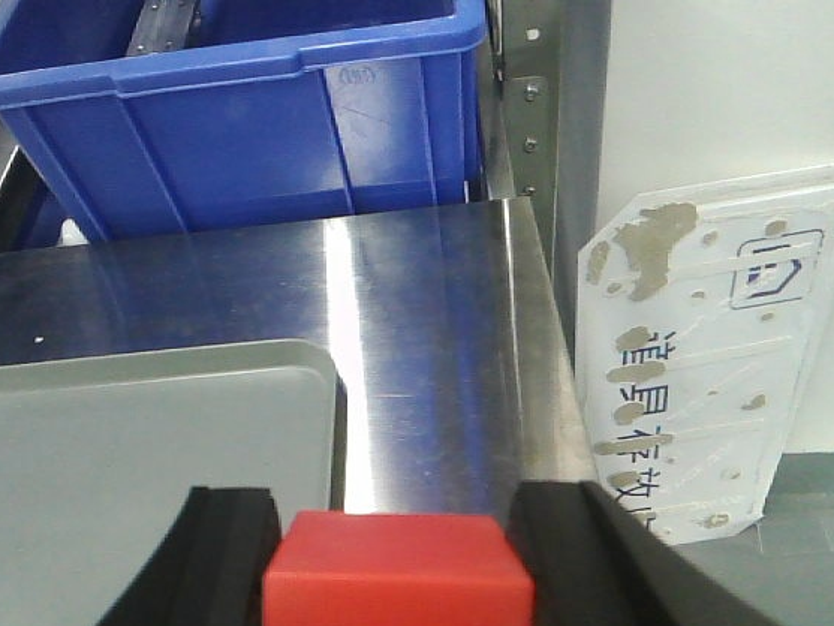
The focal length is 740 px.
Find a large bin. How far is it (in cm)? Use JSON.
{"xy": [244, 107], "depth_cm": 50.4}
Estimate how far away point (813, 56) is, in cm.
70.1
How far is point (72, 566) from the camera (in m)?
0.376
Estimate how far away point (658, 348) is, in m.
0.920
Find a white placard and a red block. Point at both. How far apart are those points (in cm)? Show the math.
White placard: pixel (705, 375), depth ≈ 95.7 cm
Red block: pixel (396, 622), depth ≈ 9.1 cm
Difference in the image plane ≈ 40.1 cm
Depth difference = 95.7 - 9.1 = 86.6 cm
Straight-line distance = sqrt(difference in the image plane^2 + depth difference^2) = sqrt(40.1^2 + 86.6^2) = 95.4 cm
